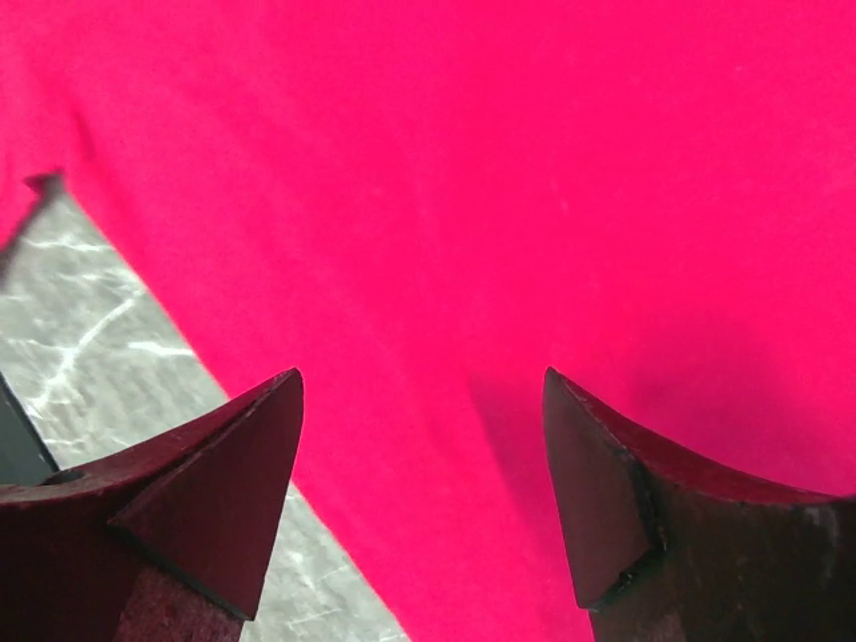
Only counting the approach direction, the red cloth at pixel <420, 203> is forward of the fingertip plane by 7.1 cm.
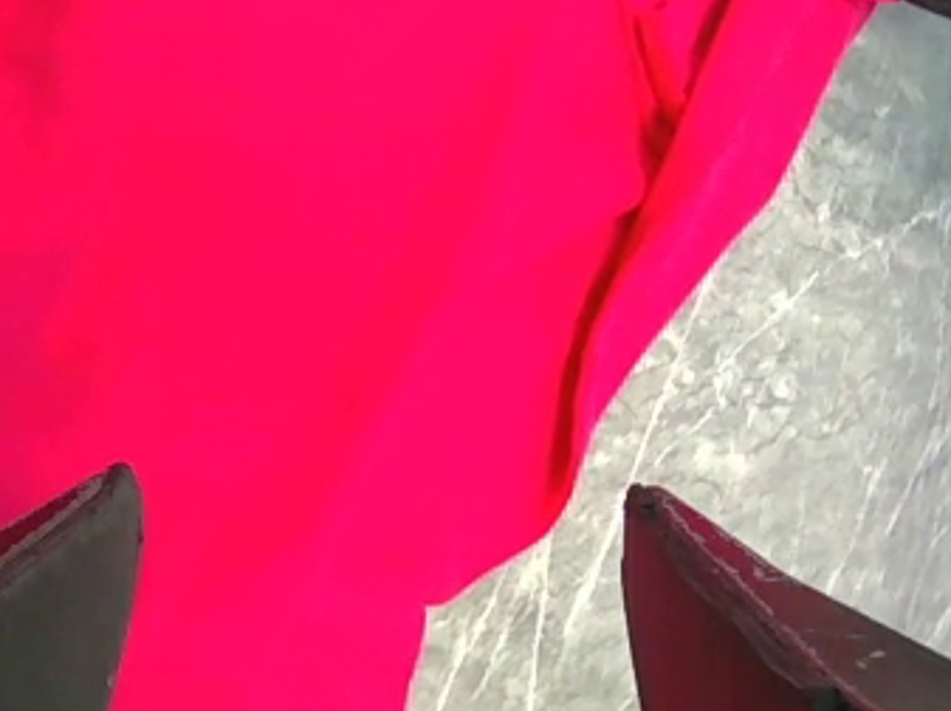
Only counting the approach direction, the red cloth at pixel <241, 94> is forward of the fingertip plane by 14.0 cm.
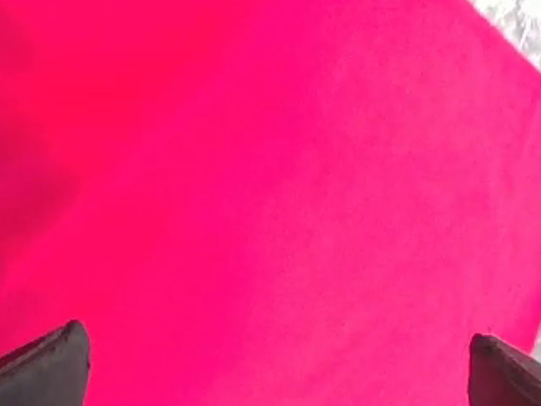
Only counting the approach direction, the red cloth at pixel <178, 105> is forward of the fingertip plane by 11.0 cm.
